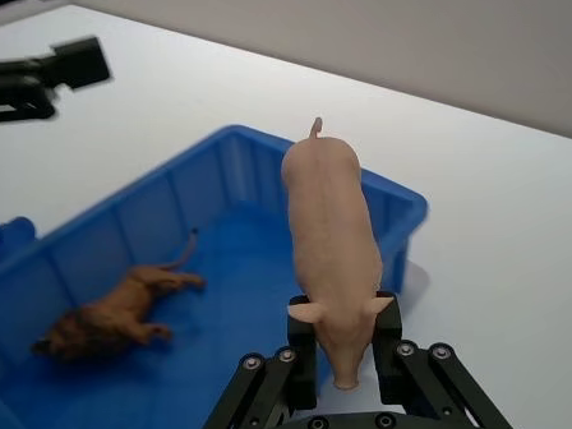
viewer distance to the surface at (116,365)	32cm
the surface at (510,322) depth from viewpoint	32cm
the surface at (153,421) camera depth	29cm
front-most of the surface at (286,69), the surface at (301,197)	The surface at (301,197)
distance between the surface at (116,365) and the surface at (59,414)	4cm
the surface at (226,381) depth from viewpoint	31cm
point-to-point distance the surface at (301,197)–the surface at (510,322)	22cm
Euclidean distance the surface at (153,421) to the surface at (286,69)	46cm
